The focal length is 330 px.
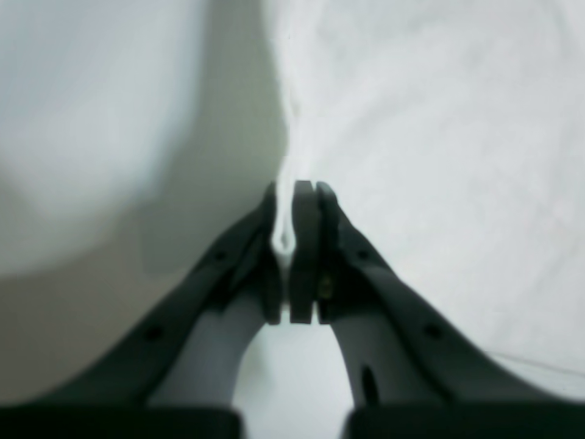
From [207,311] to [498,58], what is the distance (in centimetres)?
18.0

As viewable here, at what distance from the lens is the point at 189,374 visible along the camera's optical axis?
0.062 meters

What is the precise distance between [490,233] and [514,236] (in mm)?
14

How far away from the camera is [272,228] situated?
0.097 m

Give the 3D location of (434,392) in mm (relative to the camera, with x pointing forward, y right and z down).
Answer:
(52, 22, 27)

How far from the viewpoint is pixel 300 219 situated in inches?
3.92

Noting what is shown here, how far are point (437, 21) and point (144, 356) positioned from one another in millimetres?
175

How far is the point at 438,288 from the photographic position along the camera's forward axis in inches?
6.07

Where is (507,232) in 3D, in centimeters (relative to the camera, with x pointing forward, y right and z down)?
(16.0, 10.6, 0.6)

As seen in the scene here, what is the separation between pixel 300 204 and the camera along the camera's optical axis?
0.104 meters

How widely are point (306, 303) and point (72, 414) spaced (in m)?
0.064

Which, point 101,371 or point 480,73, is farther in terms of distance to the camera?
point 480,73

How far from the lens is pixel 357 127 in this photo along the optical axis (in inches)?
5.55

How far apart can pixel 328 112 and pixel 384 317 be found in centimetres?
9.5

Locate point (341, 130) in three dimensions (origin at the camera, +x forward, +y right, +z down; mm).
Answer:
(139, 21, -37)

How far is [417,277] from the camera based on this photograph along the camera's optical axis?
0.152 m

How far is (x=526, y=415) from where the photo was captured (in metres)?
0.039

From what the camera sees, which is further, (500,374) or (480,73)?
(480,73)

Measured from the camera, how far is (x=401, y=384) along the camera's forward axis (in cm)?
6.2

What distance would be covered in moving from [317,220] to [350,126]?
59 millimetres
